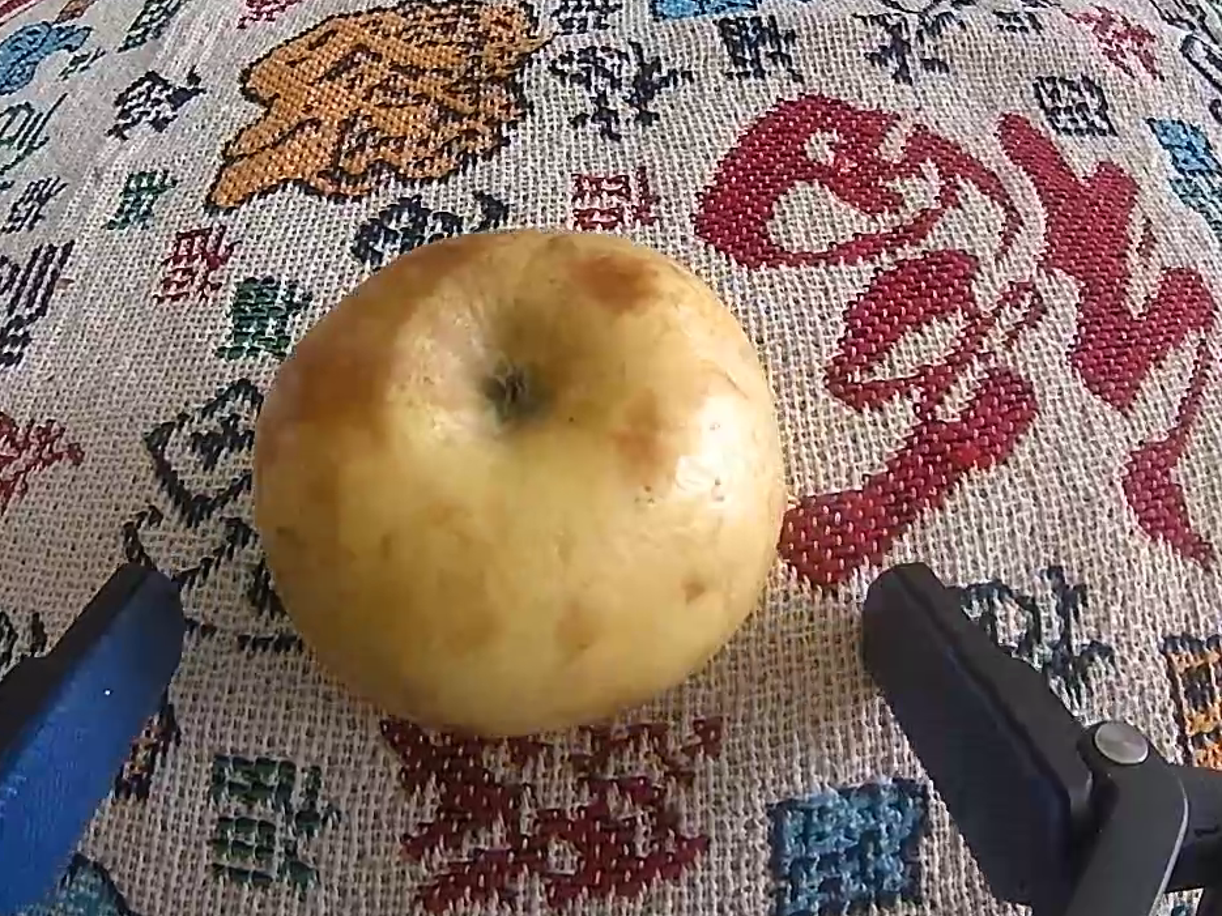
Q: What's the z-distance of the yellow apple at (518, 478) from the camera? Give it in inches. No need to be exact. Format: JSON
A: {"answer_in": 3}
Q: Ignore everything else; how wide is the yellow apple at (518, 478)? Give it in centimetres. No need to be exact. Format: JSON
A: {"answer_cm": 6}
